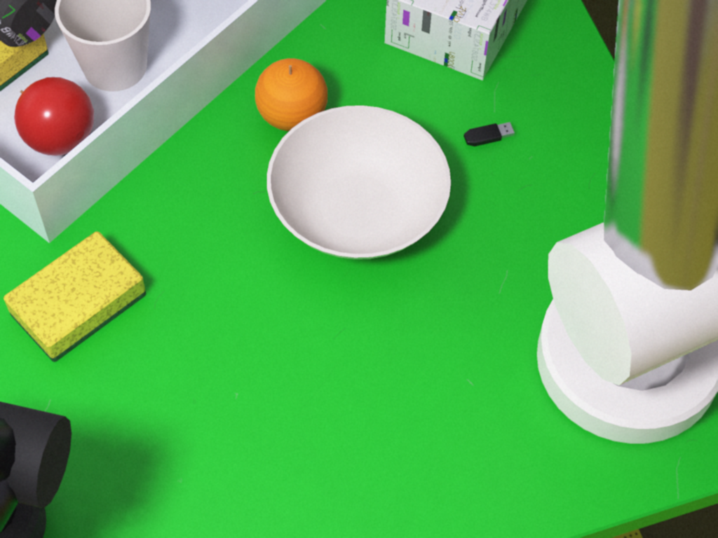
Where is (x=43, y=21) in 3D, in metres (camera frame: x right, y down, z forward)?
(-0.270, -0.212, 1.192)

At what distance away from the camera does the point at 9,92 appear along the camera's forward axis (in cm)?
121.9

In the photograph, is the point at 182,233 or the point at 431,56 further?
the point at 431,56

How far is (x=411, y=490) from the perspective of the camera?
3.407 ft

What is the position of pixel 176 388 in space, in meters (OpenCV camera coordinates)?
(-0.141, 0.092, 1.078)

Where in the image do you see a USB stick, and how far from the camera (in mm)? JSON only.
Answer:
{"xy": [488, 134], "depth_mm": 1200}

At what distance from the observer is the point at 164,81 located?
1.14 metres

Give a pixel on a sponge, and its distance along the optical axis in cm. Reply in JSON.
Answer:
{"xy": [75, 296], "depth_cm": 108.6}

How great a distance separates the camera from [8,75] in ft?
3.98

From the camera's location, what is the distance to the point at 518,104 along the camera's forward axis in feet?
4.02

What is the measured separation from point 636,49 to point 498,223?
370 mm

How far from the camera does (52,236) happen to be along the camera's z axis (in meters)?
1.14

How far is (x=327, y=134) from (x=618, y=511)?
391 mm

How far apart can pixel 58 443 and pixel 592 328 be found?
0.37 metres

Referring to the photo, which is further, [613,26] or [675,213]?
[613,26]

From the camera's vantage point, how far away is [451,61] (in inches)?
48.66

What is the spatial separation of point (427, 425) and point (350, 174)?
0.24 meters

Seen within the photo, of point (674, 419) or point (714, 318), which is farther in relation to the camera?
point (674, 419)

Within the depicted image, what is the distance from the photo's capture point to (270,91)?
1165 millimetres
